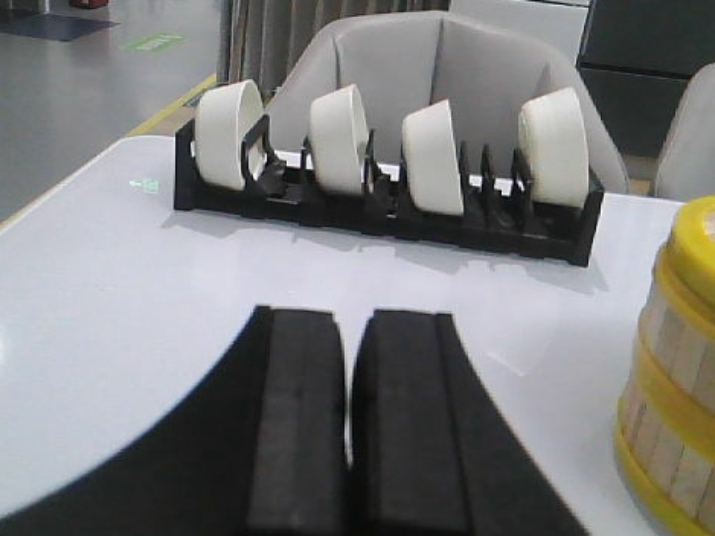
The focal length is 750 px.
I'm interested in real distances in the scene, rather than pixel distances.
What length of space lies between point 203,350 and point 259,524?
45.7cm

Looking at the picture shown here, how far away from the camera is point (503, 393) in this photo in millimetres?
514

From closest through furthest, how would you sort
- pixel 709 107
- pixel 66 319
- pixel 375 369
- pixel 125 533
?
pixel 125 533, pixel 375 369, pixel 66 319, pixel 709 107

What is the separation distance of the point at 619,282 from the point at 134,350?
429 mm

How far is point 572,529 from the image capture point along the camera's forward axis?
7.6 cm

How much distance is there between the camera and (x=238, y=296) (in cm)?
59.0

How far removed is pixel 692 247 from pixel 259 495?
36.8cm

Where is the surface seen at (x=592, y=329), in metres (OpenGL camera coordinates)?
(0.186, -0.048, -0.604)

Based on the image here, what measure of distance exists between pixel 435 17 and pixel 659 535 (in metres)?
0.79

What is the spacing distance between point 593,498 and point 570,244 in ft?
1.02

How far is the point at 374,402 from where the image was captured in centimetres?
9.3

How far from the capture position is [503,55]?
992 mm

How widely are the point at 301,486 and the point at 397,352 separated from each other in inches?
1.12

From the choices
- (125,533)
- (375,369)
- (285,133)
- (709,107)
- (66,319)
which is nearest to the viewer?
(125,533)

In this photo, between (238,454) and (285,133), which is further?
(285,133)

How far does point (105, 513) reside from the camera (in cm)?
7.1

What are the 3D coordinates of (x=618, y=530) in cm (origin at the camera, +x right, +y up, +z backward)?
(13.7, -13.7, -41.3)

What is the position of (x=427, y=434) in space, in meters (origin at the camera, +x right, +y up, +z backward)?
(0.008, -0.019, -0.088)

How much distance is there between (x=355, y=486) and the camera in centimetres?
8.3

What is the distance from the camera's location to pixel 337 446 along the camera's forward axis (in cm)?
8.7

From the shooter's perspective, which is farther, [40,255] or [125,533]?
[40,255]

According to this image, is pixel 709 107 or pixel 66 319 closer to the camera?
pixel 66 319

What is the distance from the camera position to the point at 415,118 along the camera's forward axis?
2.304 feet
